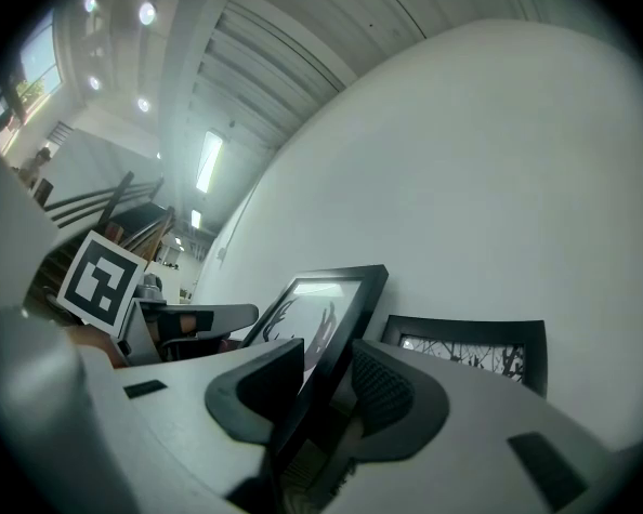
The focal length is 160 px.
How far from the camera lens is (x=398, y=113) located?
10.24 inches

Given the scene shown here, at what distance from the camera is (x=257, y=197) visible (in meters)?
1.075

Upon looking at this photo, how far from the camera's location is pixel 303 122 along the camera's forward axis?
133.2 cm

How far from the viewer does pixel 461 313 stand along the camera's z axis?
0.092m

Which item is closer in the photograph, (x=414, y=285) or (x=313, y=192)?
(x=414, y=285)

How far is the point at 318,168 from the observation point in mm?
425

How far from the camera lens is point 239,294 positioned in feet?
1.590

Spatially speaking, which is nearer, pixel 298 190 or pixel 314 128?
pixel 298 190

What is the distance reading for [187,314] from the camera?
0.125 meters

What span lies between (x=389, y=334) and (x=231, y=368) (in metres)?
0.109

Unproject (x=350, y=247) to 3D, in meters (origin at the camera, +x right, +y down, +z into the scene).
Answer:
(0.037, -0.013, 0.210)

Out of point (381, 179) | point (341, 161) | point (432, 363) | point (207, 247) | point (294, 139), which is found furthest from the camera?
point (207, 247)

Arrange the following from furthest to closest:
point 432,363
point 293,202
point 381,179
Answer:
point 293,202
point 381,179
point 432,363

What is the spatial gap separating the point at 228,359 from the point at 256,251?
0.499 metres

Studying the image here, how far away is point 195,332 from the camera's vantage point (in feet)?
0.420

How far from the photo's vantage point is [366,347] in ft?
0.287

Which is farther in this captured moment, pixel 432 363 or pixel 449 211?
pixel 449 211

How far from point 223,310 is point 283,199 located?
1.543 feet

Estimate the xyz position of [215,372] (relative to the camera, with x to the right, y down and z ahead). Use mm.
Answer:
(-45, 48, 53)

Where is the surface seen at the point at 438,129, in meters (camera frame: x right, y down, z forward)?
(0.169, -0.188, 0.169)

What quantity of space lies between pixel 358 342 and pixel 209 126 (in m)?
2.461

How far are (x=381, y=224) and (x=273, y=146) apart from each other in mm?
2022

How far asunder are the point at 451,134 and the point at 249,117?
1965mm
